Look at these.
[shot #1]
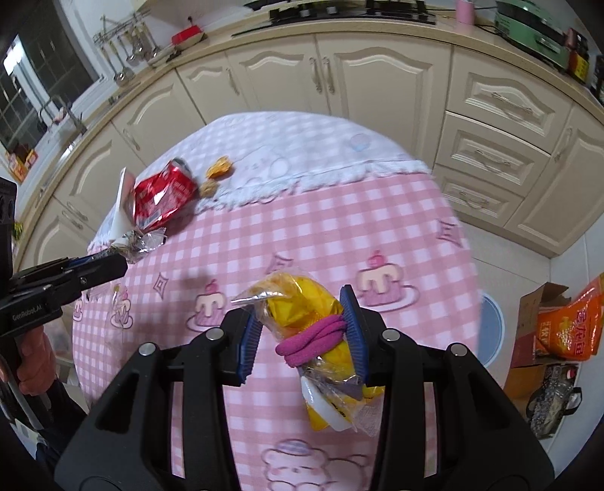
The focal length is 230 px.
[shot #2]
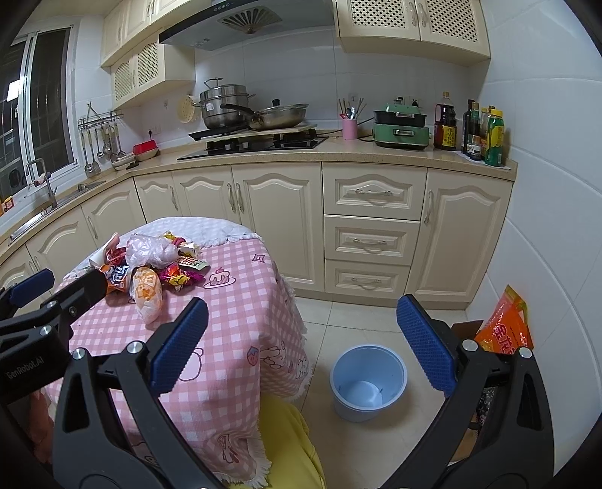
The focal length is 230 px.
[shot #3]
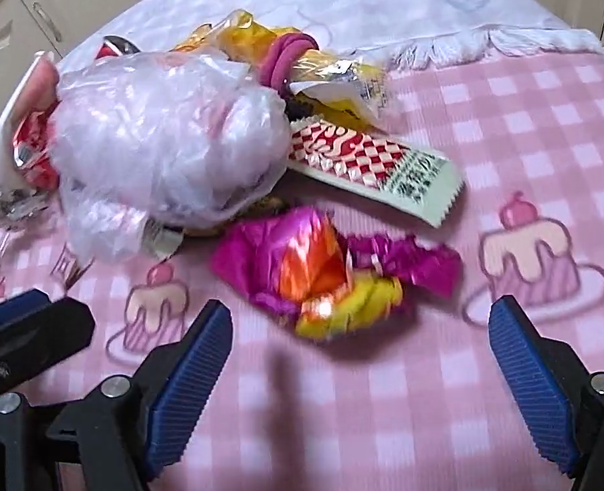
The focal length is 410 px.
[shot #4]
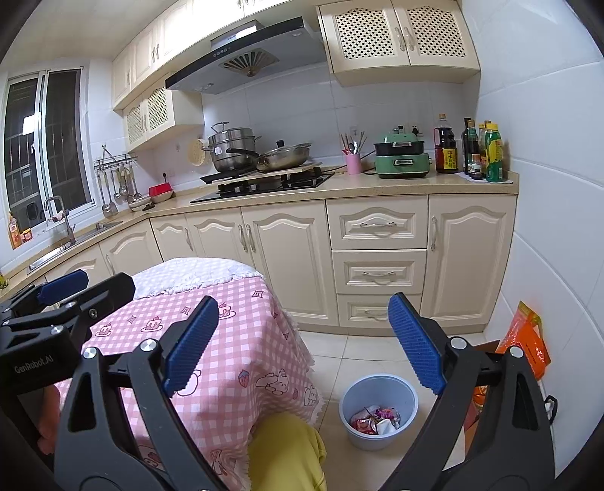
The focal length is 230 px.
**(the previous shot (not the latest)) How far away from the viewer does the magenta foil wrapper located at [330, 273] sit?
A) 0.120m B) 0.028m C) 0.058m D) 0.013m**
A

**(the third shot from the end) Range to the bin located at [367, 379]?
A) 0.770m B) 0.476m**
A

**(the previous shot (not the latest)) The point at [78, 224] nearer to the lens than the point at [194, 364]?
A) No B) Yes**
A

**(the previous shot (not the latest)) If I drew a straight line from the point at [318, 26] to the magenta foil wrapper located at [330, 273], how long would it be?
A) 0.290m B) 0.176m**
B

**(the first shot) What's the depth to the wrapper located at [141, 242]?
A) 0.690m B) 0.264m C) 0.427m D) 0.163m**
D

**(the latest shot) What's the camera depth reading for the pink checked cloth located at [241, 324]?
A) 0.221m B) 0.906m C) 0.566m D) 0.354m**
D

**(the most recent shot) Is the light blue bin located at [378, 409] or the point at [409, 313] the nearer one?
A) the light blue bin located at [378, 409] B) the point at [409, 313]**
B

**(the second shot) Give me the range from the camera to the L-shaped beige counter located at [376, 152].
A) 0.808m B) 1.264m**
A

